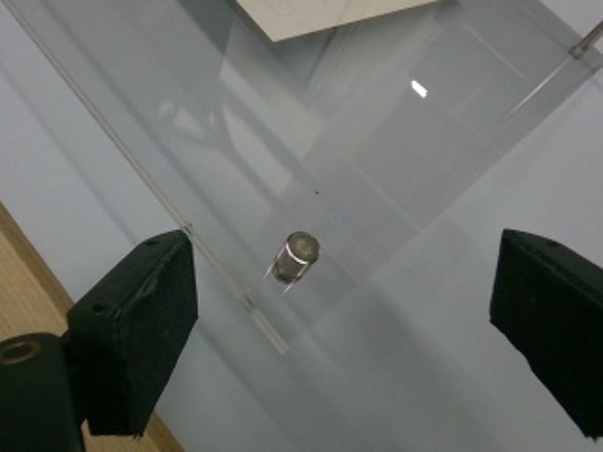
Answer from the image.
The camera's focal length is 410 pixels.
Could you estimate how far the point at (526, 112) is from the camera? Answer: Close to 20.8 centimeters.
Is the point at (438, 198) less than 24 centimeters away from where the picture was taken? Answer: yes
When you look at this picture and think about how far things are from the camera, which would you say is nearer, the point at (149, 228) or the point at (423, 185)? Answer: The nearer one is the point at (149, 228).
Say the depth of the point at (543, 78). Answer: Its depth is about 21.9 centimeters.
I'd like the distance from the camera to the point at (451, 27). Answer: The camera is 22.3 centimeters from the point at (451, 27).
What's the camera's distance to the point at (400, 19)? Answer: It's about 21.7 centimeters away.
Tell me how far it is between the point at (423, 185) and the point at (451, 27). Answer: About 10.6 centimeters, straight-line.
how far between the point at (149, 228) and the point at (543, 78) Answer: Roughly 21.5 centimeters in a straight line.
